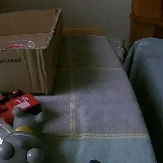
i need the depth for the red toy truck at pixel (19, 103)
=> around 226 mm
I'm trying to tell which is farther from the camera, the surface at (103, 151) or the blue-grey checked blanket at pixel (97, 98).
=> the blue-grey checked blanket at pixel (97, 98)
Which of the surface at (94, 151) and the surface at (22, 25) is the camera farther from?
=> the surface at (22, 25)
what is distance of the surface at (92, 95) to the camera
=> around 289 mm
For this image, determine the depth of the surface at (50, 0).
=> around 859 mm
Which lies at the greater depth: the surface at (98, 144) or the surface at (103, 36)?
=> the surface at (103, 36)
